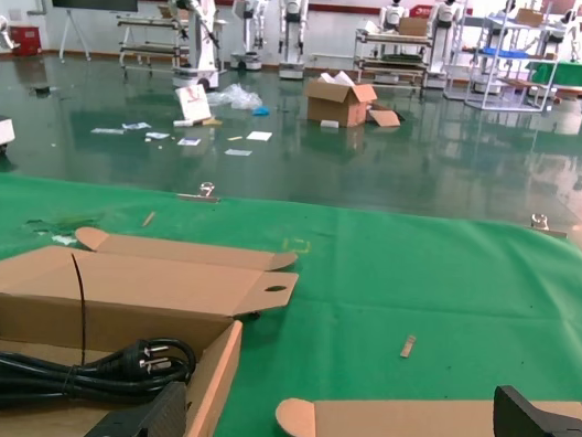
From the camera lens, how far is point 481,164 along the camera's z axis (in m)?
3.264

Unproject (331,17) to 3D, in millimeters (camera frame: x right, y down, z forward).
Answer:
(519, -2597, 5485)

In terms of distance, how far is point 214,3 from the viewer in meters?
5.082

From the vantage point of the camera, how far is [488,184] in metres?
2.925

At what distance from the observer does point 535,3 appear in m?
4.860

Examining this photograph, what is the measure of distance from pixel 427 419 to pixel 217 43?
523.6cm

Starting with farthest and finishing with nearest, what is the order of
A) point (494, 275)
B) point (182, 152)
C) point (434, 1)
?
point (434, 1)
point (182, 152)
point (494, 275)

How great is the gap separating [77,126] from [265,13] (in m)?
3.077

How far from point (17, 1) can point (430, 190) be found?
5769 millimetres

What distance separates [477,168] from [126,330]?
3230mm

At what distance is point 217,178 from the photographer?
2951 millimetres

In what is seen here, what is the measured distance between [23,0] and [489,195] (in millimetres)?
6097

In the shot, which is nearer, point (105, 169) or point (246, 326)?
point (246, 326)

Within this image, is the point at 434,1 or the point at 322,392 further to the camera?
the point at 434,1

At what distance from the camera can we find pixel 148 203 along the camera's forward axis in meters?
0.749

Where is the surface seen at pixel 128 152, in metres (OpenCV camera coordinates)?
(-1.222, -0.495, 3.307)

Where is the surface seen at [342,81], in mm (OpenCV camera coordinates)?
(488, -1306, 4063)

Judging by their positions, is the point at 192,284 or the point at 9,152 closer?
the point at 192,284

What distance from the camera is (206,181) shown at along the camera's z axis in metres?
2.889

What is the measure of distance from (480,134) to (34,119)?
4003 millimetres

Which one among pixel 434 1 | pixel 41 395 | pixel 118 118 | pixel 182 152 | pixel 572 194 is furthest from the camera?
pixel 434 1

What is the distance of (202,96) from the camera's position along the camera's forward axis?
13.320 ft

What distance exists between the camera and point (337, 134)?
3893 millimetres
